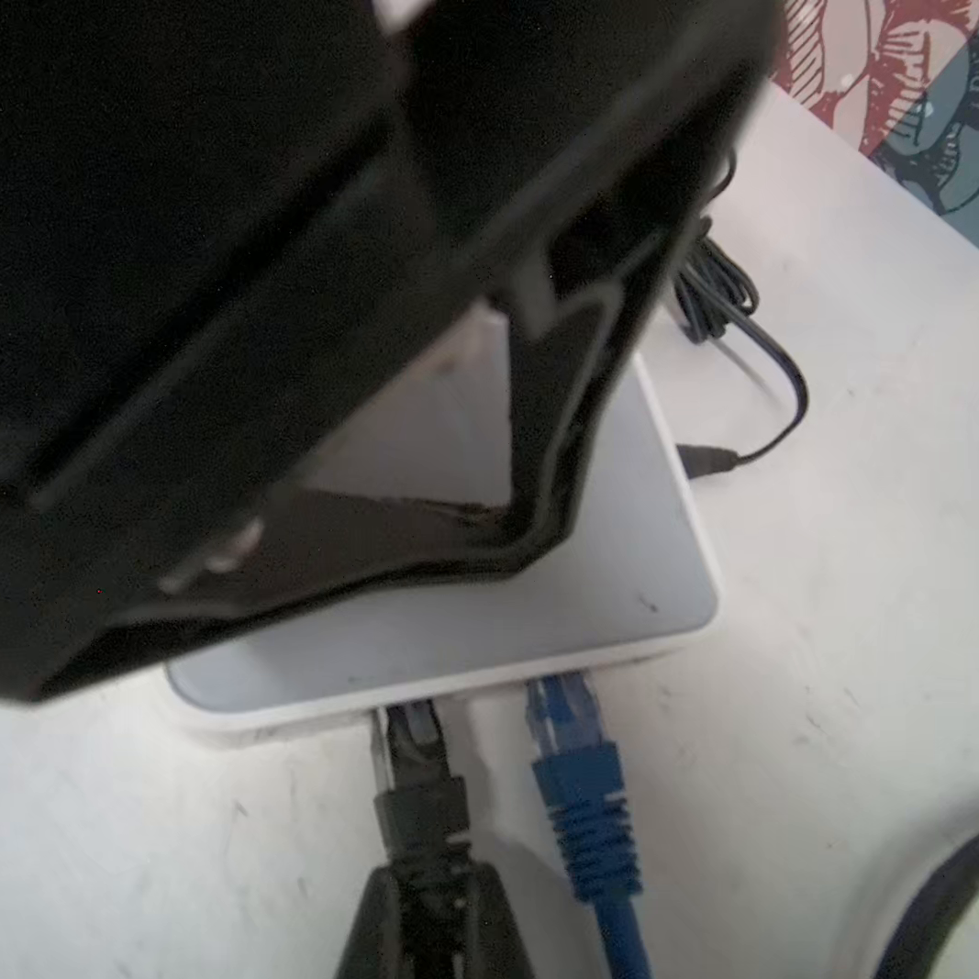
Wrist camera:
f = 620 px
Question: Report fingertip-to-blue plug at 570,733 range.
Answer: Straight-line range from the fingertips to the blue plug at 570,733: 34 mm.

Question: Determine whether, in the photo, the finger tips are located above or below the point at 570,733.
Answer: The finger tips appear below the point at 570,733 in the photo.

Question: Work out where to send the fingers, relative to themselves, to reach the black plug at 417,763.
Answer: The gripper-frame move from the fingertips to the black plug at 417,763 is 1 mm to the left, 14 mm up and 11 mm forward.

